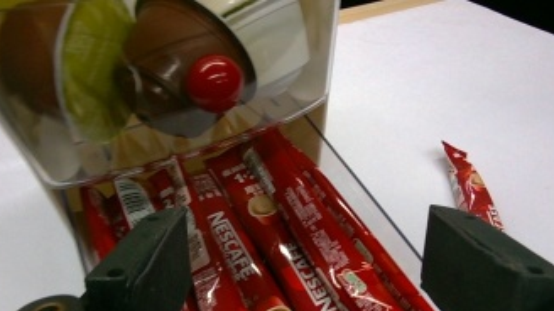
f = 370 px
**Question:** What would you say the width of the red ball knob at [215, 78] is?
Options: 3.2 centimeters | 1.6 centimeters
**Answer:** 1.6 centimeters

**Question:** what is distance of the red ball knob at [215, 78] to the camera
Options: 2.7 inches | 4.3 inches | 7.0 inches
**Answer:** 4.3 inches

